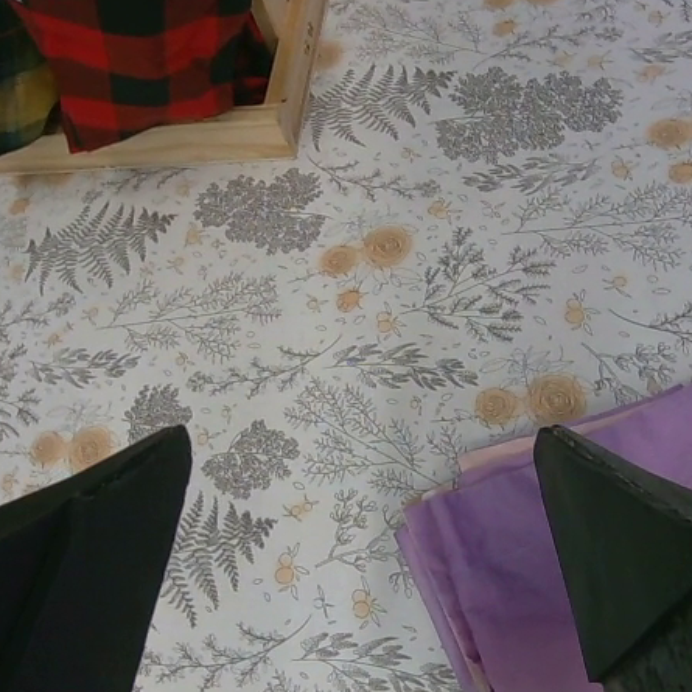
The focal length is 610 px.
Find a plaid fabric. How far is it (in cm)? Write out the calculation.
Pixel: (143, 53)
Endpoints: (50, 63), (250, 17)
Apparent size = sqrt((250 - 50)^2 + (63 - 17)^2) = 205 px
True size: about 13.1 cm
Depth = focal length * true size / apparent size = 610 * 13.1 / 205 = 39.0 cm
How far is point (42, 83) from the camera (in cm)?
48.3
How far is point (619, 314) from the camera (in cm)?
43.0
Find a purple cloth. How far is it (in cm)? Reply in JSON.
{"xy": [481, 540], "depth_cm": 37.6}
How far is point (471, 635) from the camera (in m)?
0.360
